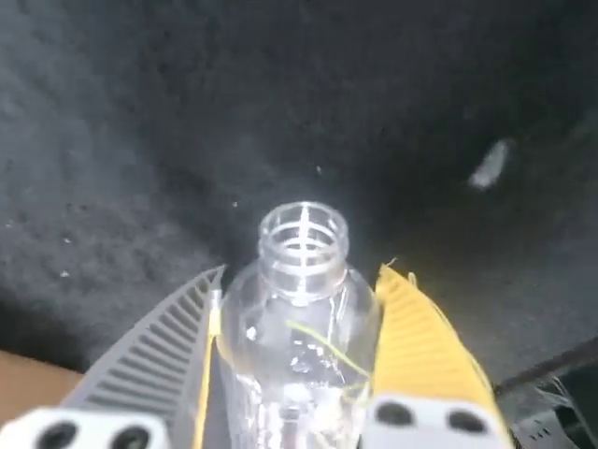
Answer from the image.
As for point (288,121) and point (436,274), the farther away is point (436,274).
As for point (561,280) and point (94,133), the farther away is point (561,280).
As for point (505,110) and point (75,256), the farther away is point (75,256).
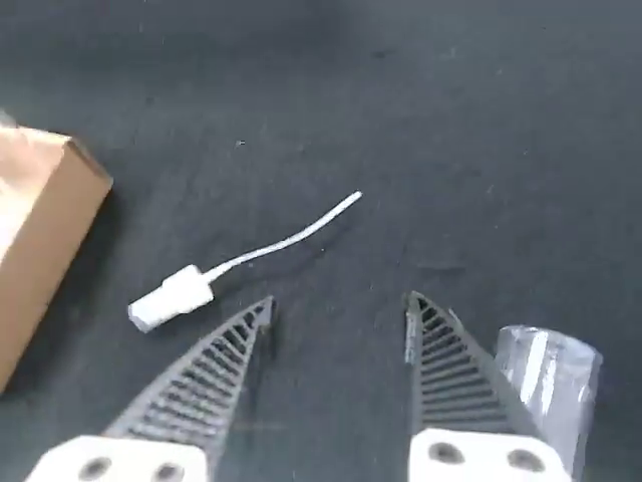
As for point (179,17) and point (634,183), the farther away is point (179,17).
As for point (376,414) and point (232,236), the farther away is point (232,236).
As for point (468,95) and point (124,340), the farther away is point (468,95).
